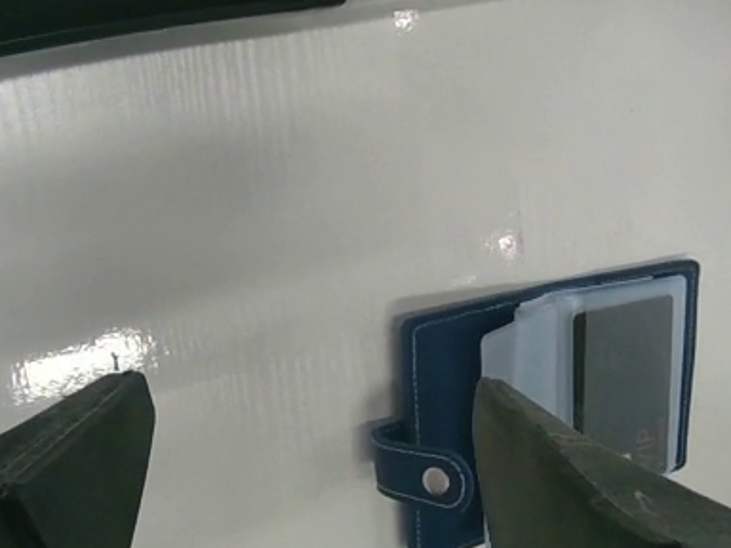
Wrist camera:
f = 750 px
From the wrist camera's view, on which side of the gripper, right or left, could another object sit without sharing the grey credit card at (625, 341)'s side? left
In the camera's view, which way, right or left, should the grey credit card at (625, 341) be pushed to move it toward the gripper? left
